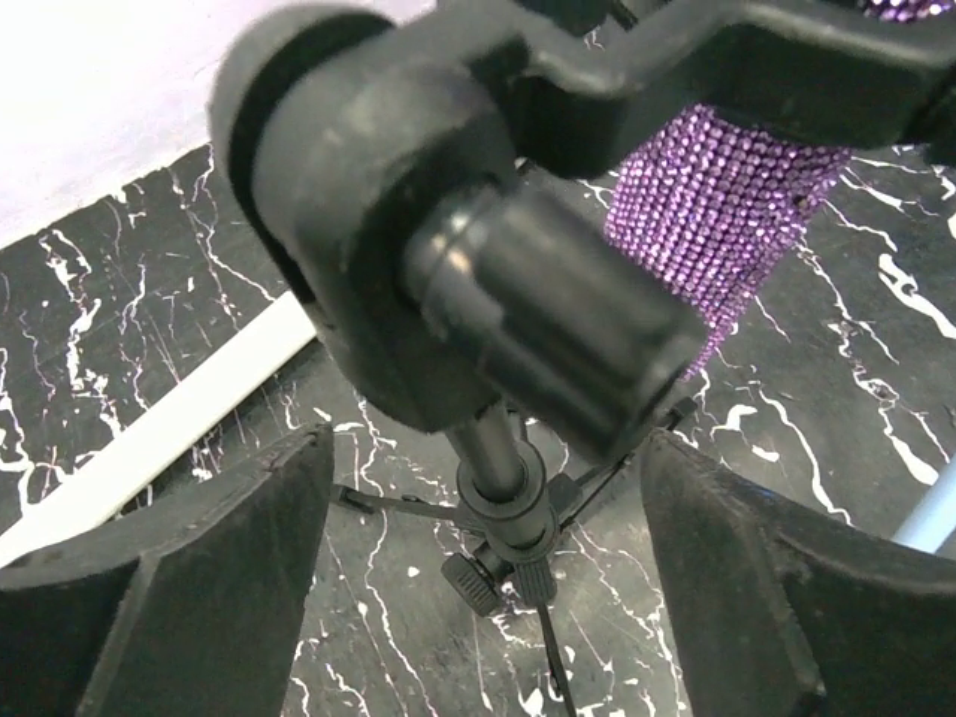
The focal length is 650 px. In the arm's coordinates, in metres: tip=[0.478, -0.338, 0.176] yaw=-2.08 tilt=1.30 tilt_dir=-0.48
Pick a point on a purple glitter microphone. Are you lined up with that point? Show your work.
Purple glitter microphone: pixel (722, 187)
Where the gripper would land if it went straight down: (482, 441)
Gap right in the image ~ 0.046 m
Gap up in the image ~ 0.027 m
Image right, in the arm's axes = (cos(yaw), sin(yaw)) = (cos(-2.08), sin(-2.08)) = (-0.487, -0.873)
Image up, in the arm's axes = (-sin(yaw), cos(yaw)) = (0.873, -0.487)
Move = gap right * image right + gap up * image up = 0.046 * (-0.487, -0.873) + 0.027 * (0.873, -0.487) = (0.001, -0.053) m
New position = tip + move = (0.478, -0.338) + (0.001, -0.053) = (0.479, -0.391) m
Distance to move = sqrt(0.001**2 + (-0.053)**2) = 0.053 m
Lined up (within 0.02 m)? 0.053 >= 0.02, so no
